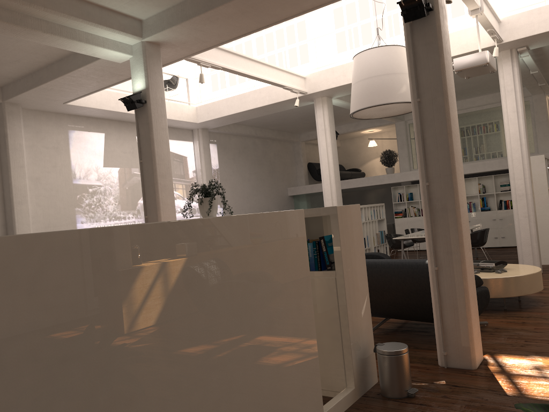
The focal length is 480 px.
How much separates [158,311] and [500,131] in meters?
16.6

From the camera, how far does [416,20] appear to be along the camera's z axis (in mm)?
5344

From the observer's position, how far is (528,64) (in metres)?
11.6

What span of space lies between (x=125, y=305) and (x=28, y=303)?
1.73 ft

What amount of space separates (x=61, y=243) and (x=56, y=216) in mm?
10477

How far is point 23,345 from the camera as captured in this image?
6.93 feet

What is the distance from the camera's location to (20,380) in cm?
209

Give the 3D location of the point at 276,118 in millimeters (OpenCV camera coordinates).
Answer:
(87, -3154, 17213)

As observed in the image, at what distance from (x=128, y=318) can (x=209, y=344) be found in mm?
679

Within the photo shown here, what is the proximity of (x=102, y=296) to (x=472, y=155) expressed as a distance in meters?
16.9

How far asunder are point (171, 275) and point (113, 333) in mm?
495

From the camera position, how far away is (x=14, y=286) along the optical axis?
6.90ft

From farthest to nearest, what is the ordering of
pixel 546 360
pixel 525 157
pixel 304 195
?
1. pixel 304 195
2. pixel 525 157
3. pixel 546 360

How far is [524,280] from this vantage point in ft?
24.4

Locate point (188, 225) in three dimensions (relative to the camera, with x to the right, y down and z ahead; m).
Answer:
(-0.54, 0.12, 3.01)

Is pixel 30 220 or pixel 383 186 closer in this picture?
pixel 30 220

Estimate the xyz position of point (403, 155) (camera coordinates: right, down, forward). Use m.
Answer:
(5.01, -1.95, 18.47)

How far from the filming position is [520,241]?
10.5 m

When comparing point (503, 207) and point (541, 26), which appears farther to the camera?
point (503, 207)

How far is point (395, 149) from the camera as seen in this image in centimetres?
2272

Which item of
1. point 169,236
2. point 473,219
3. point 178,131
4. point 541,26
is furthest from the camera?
point 473,219

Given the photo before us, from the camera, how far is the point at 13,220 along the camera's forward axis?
34.9 feet

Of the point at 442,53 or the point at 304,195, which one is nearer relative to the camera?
the point at 442,53
